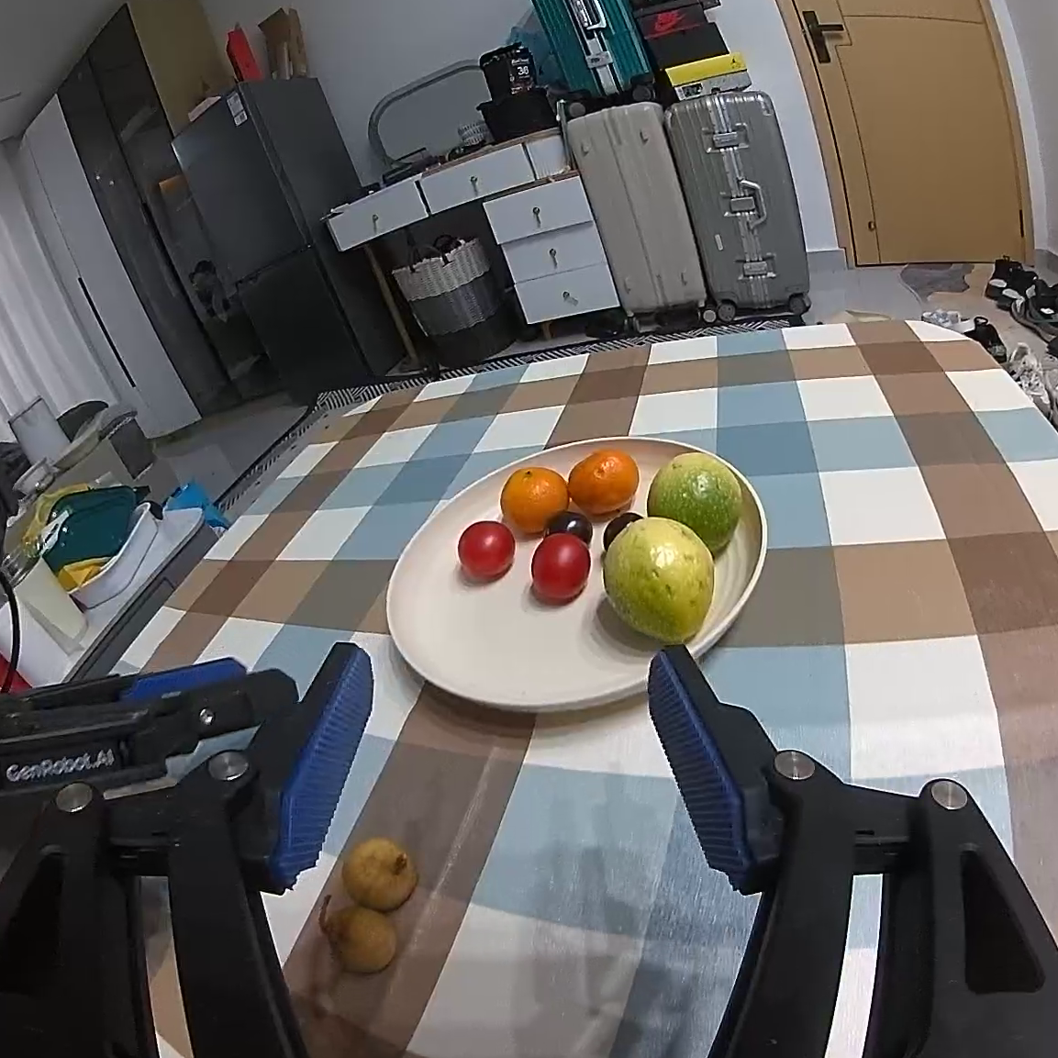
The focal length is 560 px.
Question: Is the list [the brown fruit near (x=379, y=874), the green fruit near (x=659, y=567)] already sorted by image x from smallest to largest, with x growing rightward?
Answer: yes

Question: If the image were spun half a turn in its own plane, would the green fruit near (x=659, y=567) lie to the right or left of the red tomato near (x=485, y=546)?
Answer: left

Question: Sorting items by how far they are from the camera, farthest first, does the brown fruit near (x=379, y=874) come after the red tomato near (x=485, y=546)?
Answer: yes

